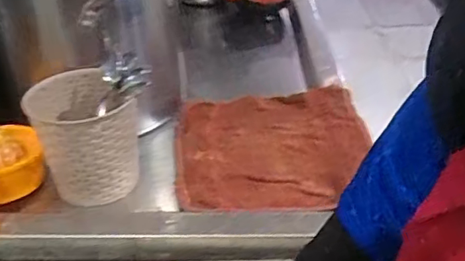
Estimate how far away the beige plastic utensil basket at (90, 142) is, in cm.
69.6
